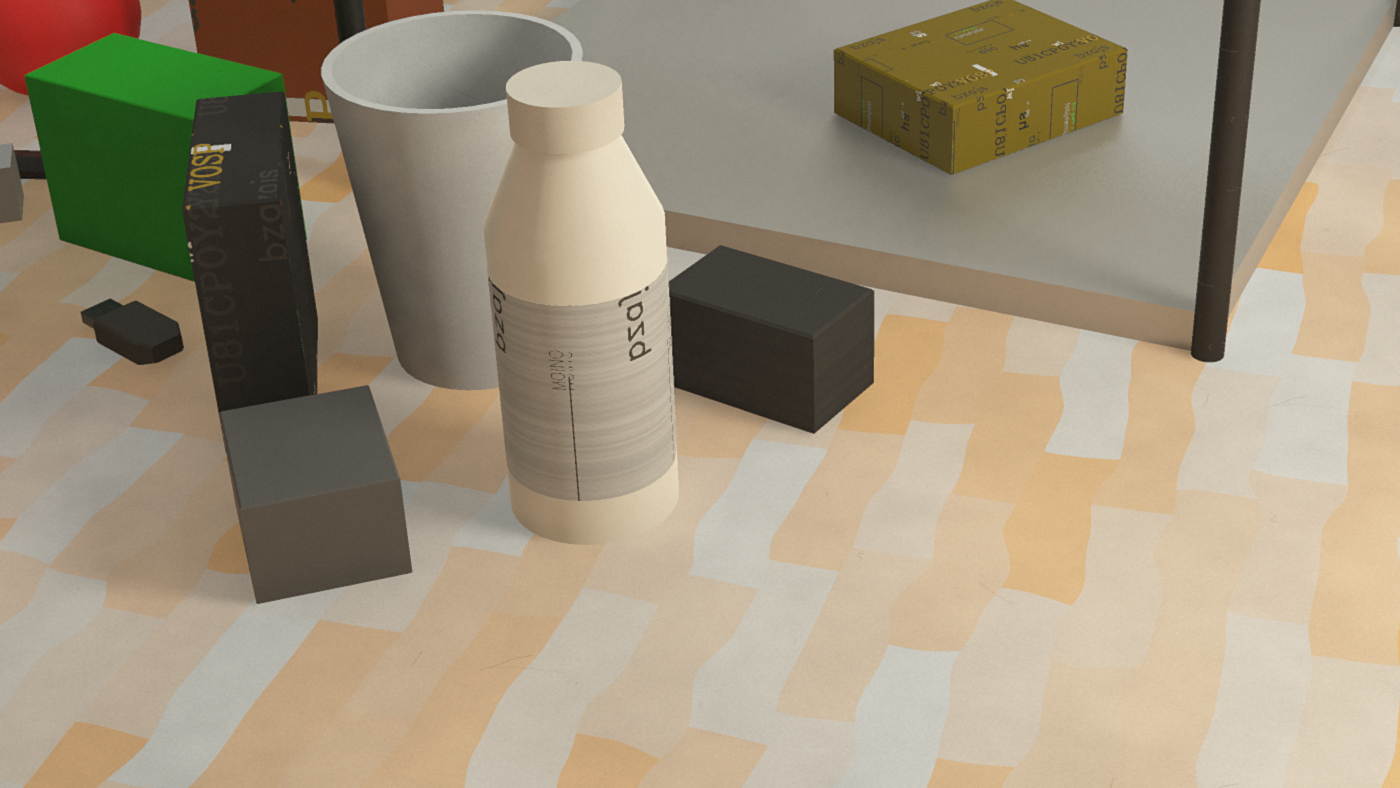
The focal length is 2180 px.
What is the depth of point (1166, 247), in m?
0.718
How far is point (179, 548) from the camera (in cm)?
61.7
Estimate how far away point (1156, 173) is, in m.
0.765
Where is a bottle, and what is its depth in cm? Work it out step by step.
Pixel: (580, 314)
Edges: (564, 61), (593, 544)
Span in the image = √((593 - 564)² + (544 - 61)²) = 484 px
True span ≈ 13.5 cm
Distance from the camera = focal length × true span / span in the image = 2180 × 13.5 / 484 = 60.8 cm
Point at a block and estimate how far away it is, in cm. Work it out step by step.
Pixel: (771, 337)
Edges: (747, 411), (790, 265)
Span in the image = √((790 - 747)² + (411 - 265)²) = 152 px
True span ≈ 4.7 cm
Distance from the camera = focal length × true span / span in the image = 2180 × 4.7 / 152 = 67.4 cm
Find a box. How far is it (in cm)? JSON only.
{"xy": [250, 251], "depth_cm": 62.4}
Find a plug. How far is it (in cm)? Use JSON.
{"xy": [134, 331], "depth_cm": 70.5}
